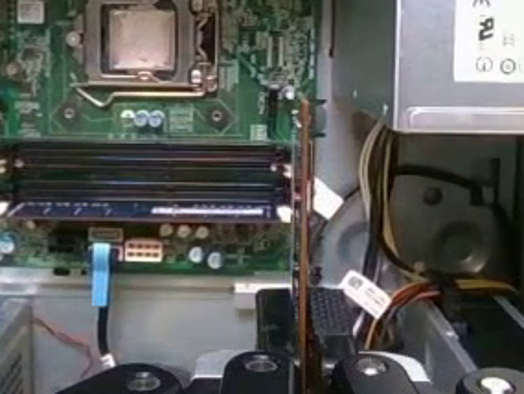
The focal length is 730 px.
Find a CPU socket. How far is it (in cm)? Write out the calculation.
Pixel: (148, 39)
Endpoints: (81, 44), (217, 44)
Size in the image = 217 - 81 = 136 px
Real size ≈ 6.8 cm
Distance = focal length × real size / size in the image = 730 × 6.8 / 136 = 36.5 cm
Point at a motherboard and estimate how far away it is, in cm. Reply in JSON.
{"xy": [78, 2], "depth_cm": 36.9}
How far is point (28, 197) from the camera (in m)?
0.367
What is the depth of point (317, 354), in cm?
13.6
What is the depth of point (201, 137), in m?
0.373
